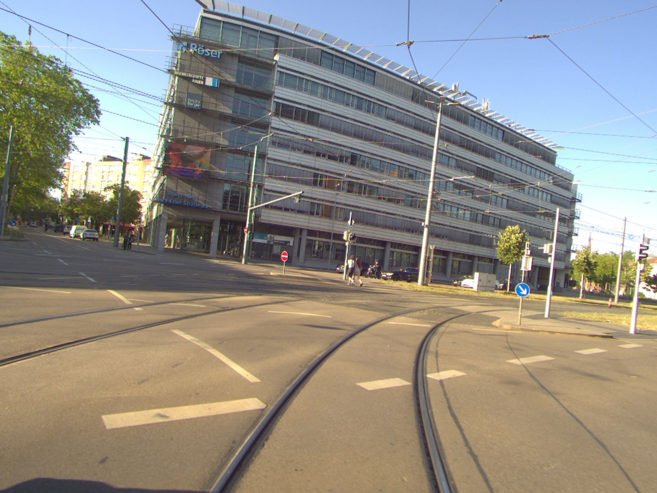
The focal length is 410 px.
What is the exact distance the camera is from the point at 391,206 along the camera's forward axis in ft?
169

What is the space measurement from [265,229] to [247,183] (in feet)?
17.2

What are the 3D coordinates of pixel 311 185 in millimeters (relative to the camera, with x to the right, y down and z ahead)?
(-1867, -6577, 46184)

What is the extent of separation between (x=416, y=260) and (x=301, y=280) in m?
35.0

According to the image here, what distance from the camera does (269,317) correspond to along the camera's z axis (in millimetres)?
9063

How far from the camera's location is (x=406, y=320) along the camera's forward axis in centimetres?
1121

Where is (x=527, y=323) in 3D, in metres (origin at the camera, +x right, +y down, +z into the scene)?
(6.33, 2.34, 12.67)

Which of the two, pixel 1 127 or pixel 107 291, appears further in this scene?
pixel 1 127

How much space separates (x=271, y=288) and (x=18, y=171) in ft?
118

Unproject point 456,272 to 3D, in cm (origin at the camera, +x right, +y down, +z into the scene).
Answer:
(1944, 382, 6062)

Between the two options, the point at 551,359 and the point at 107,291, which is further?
the point at 107,291

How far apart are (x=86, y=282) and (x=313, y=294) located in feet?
24.6

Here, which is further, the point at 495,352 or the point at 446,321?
the point at 446,321

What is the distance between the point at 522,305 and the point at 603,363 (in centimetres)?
1692

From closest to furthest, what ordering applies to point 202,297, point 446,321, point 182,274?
point 202,297 → point 446,321 → point 182,274

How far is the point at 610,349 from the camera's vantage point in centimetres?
983

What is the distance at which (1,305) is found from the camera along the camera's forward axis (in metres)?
7.43

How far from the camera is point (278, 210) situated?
147 ft

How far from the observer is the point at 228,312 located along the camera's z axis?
9.56 metres

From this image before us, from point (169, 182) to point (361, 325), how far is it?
3856cm

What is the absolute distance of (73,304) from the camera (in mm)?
8285

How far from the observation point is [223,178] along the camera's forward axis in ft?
142

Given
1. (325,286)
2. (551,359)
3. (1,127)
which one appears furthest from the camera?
(1,127)
